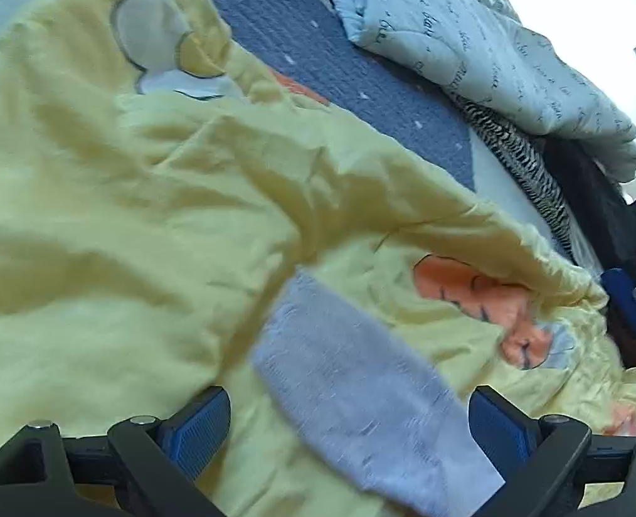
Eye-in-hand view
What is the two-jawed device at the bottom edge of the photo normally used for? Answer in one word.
Gripping
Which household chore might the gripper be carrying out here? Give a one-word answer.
Folding
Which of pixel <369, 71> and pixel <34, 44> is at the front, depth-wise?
Pixel <34, 44>.
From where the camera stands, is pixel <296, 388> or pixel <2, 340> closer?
Pixel <2, 340>.
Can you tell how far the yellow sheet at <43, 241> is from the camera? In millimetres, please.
123 millimeters.
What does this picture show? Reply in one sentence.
A gripper with two dark jaws is over a greyish-lavender piece of cloth lying on rumpled yellow fabric with orange cartoon-like prints, with other patterned fabrics behind it.
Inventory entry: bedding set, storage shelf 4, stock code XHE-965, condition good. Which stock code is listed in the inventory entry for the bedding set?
The stock code listed is XHE-965.
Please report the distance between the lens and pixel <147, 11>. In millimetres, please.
190 millimeters.
